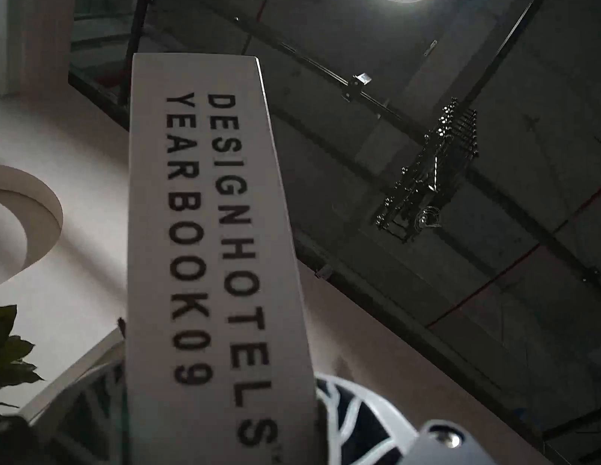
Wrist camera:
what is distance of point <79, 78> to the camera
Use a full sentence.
From where the picture was taken, point <79, 78> is about 2.45 m away.

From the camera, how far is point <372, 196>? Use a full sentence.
The camera sees point <372, 196> at a depth of 3.79 m.

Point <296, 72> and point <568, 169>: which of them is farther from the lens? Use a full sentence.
Of the pair point <296, 72> and point <568, 169>, the one farther out is point <296, 72>.

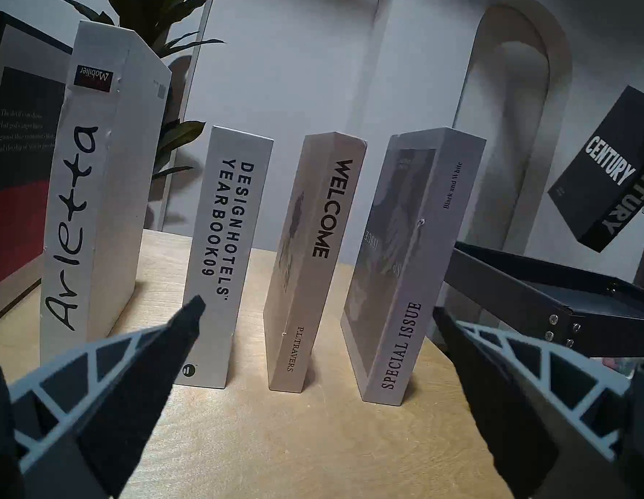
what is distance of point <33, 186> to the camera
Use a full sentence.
From where the picture was taken, point <33, 186> is about 0.32 m away.

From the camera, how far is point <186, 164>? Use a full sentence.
The camera sees point <186, 164> at a depth of 1.64 m.

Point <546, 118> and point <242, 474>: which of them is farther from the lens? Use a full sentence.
Of the pair point <546, 118> and point <242, 474>, the one farther out is point <546, 118>.

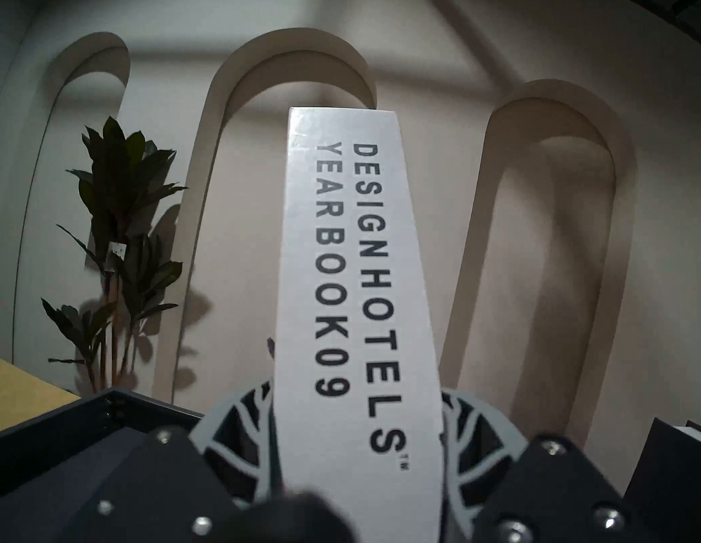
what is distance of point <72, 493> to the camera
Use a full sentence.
From where the picture was taken, point <72, 493> is about 0.27 m away.

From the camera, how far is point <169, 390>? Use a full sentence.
The camera sees point <169, 390> at a depth of 1.62 m.

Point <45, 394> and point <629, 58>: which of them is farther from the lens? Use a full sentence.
Of the pair point <45, 394> and point <629, 58>, the one farther out is point <629, 58>.

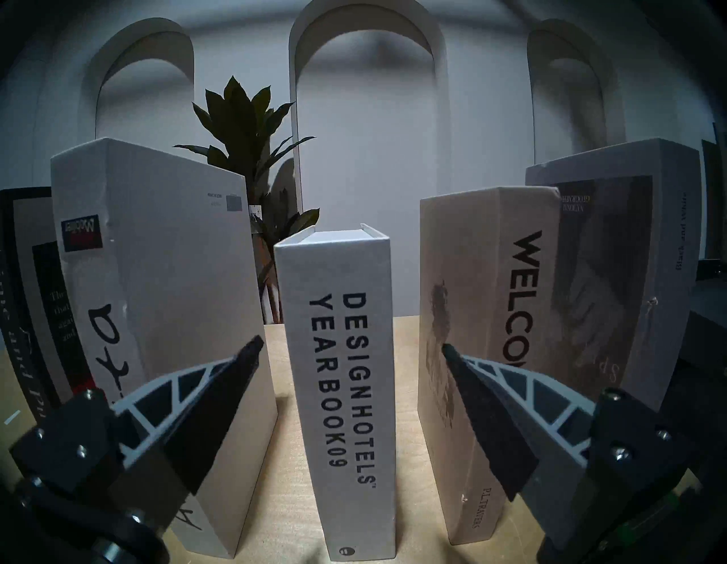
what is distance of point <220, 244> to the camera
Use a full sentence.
From where the picture was taken, point <220, 244> is about 0.20 m away.

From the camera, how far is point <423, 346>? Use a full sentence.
The camera sees point <423, 346> at a depth of 0.27 m.

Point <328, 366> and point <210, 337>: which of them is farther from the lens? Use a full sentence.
Of the pair point <328, 366> and point <210, 337>, the one farther out is point <210, 337>.

